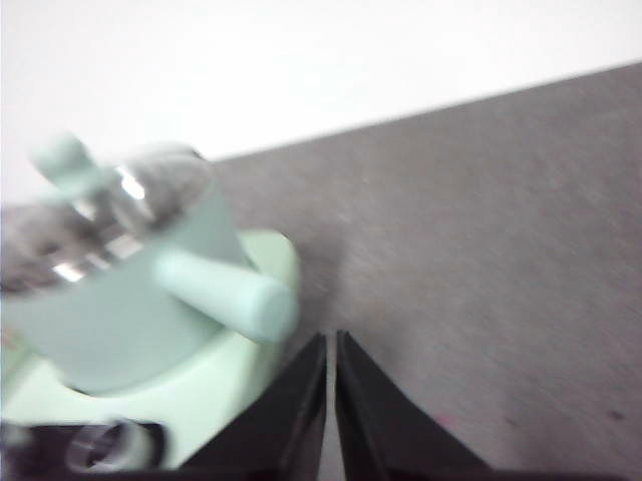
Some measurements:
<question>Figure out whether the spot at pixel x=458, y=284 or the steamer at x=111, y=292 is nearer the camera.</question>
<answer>steamer at x=111, y=292</answer>
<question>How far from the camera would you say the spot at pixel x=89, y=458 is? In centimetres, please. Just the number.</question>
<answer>21.8</answer>
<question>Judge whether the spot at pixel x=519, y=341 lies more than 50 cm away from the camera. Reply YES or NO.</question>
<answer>NO.</answer>
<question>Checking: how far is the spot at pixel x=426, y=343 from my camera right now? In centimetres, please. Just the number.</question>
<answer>31.2</answer>
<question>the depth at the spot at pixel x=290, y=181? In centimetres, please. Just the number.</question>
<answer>62.0</answer>
